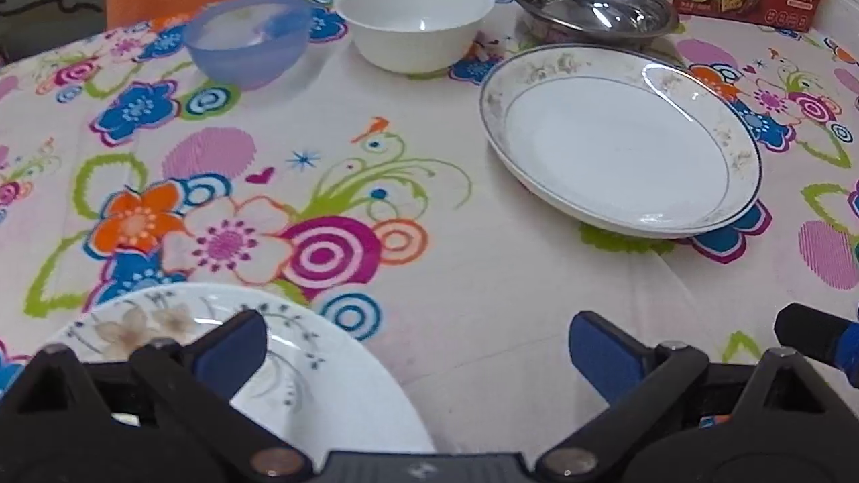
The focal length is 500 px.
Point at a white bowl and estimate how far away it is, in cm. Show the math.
Position in the image: (409, 40)
Edges: (347, 23), (481, 23)
Apparent span = 481 - 347 = 134 px
Actual span ≈ 8.8 cm
Distance = focal length * actual span / apparent span = 500 * 8.8 / 134 = 32.8 cm
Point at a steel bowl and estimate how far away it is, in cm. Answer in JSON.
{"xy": [569, 4], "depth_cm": 40.0}
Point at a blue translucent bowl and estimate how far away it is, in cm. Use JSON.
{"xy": [237, 31], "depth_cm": 37.3}
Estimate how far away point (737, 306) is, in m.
0.212
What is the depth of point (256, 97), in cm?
33.5
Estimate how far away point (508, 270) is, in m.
0.232
